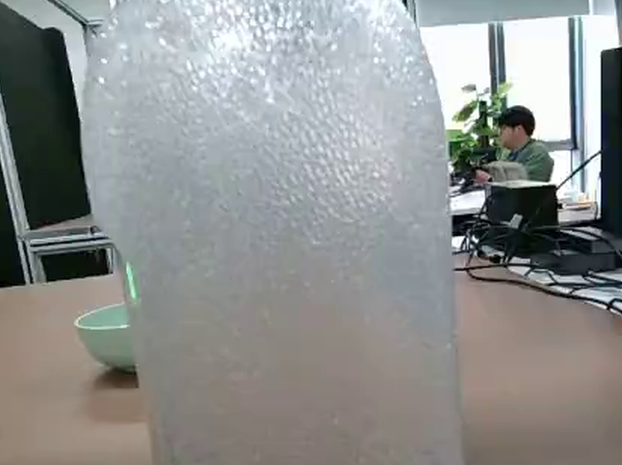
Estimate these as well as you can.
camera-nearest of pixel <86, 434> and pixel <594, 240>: Pixel <86, 434>
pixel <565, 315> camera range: 0.631 m
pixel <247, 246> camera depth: 0.118 m
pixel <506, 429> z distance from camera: 0.384 m
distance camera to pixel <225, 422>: 0.124 m
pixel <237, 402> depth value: 0.123 m
